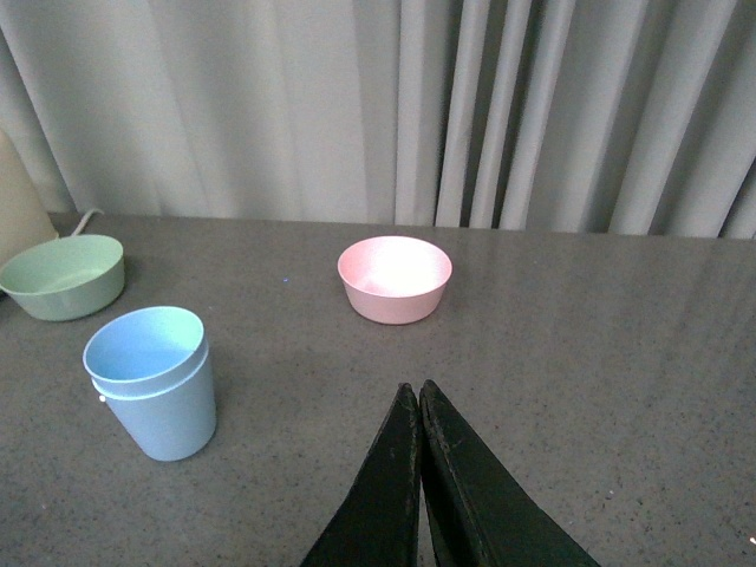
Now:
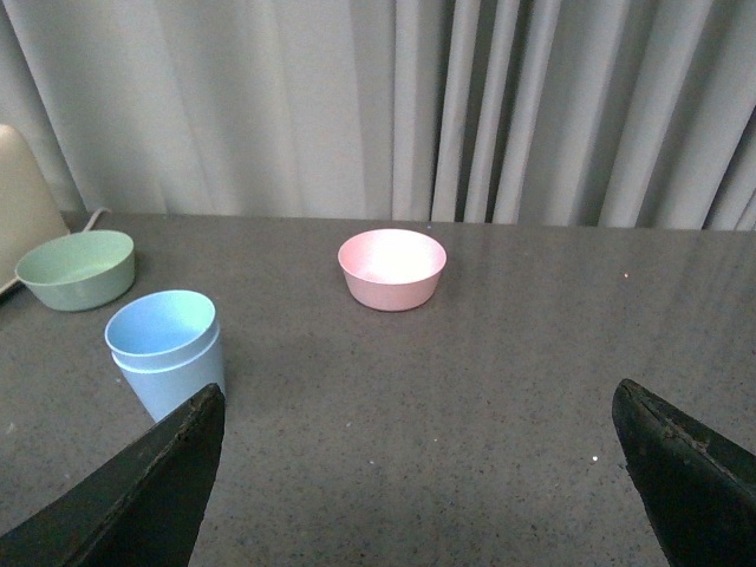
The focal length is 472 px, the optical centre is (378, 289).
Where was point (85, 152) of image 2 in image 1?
[76, 152]
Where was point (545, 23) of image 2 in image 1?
[558, 20]
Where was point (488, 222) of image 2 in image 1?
[495, 227]
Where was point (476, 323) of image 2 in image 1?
[483, 338]
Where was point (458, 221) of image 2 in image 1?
[464, 226]
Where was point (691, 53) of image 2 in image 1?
[712, 54]
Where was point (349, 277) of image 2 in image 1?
[348, 288]
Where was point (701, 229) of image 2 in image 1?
[717, 237]
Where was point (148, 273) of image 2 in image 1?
[139, 280]
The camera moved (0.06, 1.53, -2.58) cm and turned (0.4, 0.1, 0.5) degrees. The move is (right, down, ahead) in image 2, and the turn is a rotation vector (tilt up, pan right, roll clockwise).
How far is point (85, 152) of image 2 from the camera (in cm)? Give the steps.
Match in image 1: (76, 152)
Lens distortion: small
Without the rotation = (76, 152) rotated by (-0.4, -0.1, -0.5) degrees = (74, 158)
Disparity in x = 74 - 85 = -11 px
Pixels from centre = 74 - 378 = -304 px
Depth = (focal length × move right - pixels from centre × move ahead) / disparity = (472 × 0.06 - (-304) × (-2.58)) / (-11) = (28.32 - 784.32) / (-11) = -756 / (-11) = 68.7 cm
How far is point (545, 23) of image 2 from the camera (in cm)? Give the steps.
Match in image 1: (558, 20)
Lens distortion: small
Without the rotation = (558, 20) rotated by (-0.4, -0.1, -0.5) degrees = (554, 23)
Disparity in x = 554 - 545 = 9 px, too small to triangulate
Estimated depth ≈ 51.7 cm
